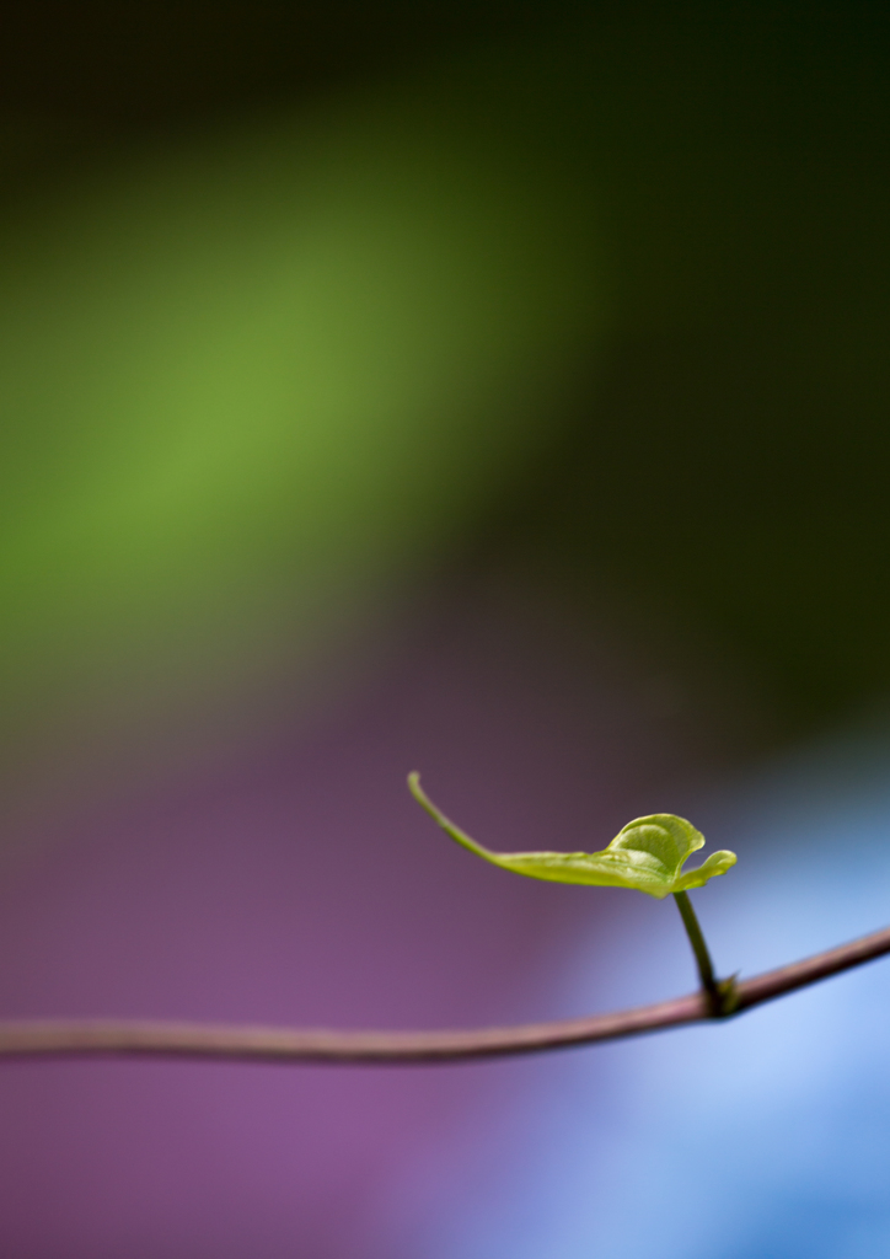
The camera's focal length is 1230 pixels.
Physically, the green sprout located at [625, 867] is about 25 millimeters in length.
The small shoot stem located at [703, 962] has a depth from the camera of 80 millimeters.
